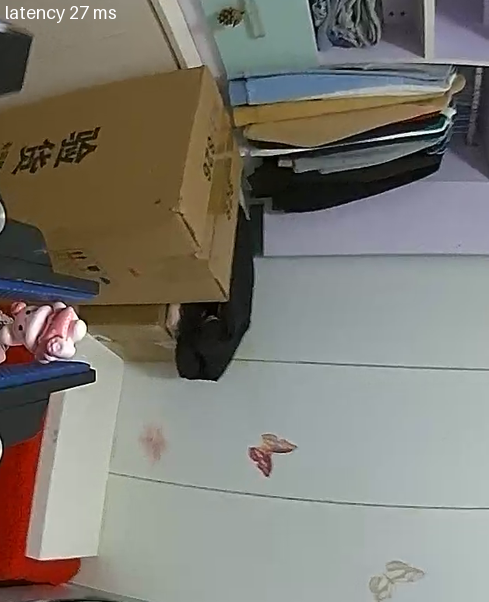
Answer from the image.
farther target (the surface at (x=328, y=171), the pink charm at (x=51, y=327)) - The surface at (x=328, y=171)
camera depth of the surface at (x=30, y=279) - 9 centimeters
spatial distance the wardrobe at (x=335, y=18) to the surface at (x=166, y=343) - 95 centimeters
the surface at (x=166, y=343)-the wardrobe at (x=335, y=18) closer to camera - The wardrobe at (x=335, y=18)
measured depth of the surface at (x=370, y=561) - 110 centimeters
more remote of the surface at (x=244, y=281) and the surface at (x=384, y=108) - The surface at (x=244, y=281)
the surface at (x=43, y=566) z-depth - 106 centimeters
